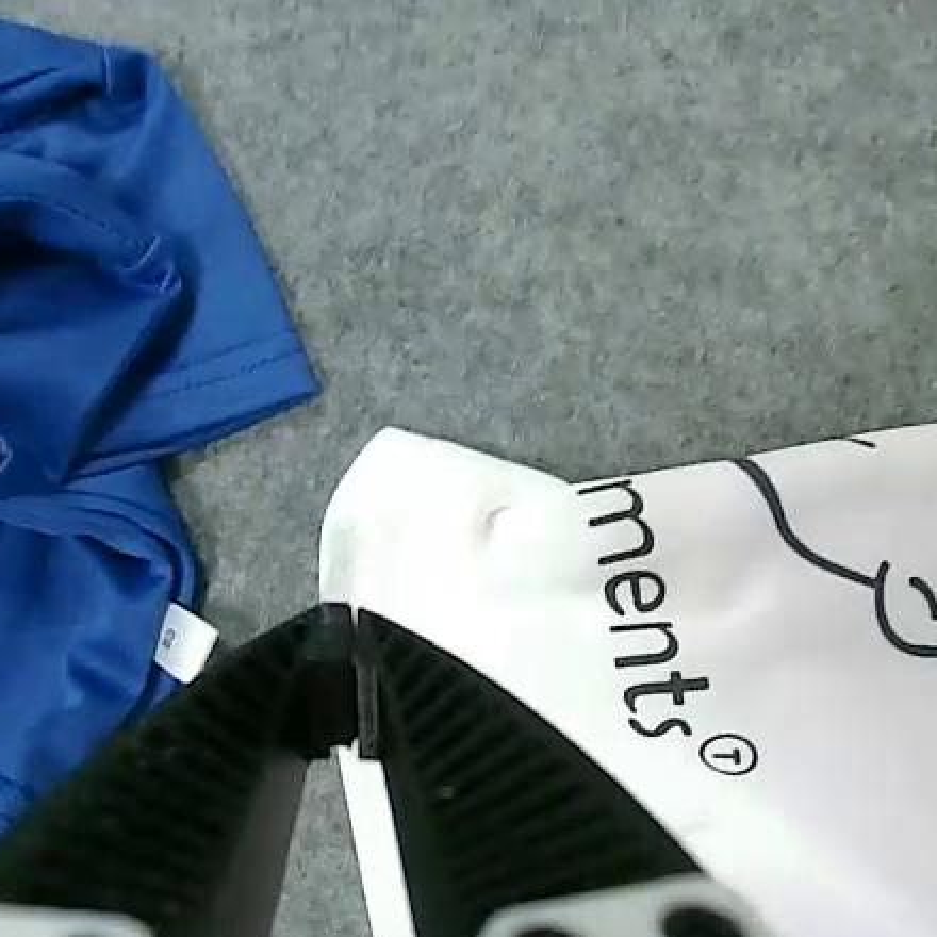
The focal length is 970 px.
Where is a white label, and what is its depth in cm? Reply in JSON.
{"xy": [184, 635], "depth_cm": 21.7}
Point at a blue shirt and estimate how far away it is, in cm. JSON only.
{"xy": [13, 303], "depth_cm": 21.6}
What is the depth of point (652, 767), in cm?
19.1
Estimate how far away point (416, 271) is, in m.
0.23
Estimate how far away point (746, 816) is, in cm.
18.9
